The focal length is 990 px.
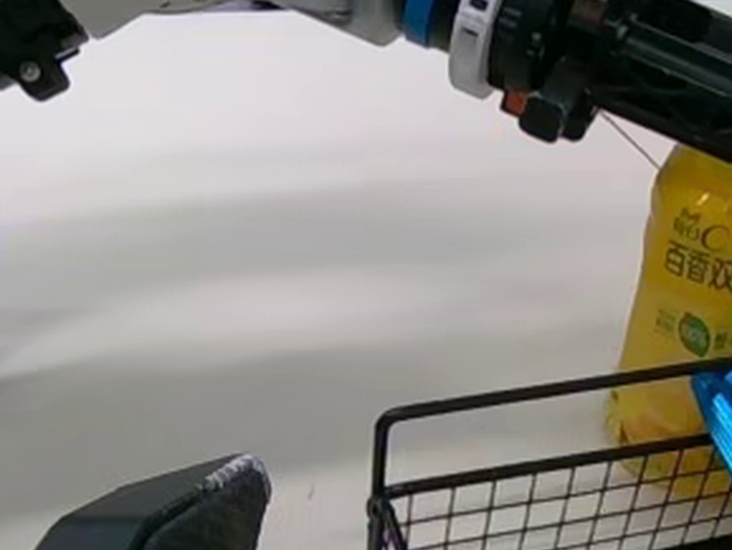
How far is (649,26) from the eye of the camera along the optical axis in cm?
30.3

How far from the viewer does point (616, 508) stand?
1.196ft

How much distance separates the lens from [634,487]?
1.220ft

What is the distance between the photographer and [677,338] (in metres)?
0.339

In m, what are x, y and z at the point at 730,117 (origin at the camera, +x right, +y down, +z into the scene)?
(0.112, -0.049, 0.300)

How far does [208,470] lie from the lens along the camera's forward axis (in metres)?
0.095

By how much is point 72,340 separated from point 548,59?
24.5 cm

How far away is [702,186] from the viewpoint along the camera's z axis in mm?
313

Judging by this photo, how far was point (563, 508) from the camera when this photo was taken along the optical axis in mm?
365

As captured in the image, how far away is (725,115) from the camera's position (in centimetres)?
30.0

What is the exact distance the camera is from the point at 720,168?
1.023ft

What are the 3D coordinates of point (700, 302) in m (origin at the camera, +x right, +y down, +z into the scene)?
(0.114, 0.009, 0.328)

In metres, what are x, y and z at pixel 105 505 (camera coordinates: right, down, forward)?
(-0.021, 0.019, 0.083)
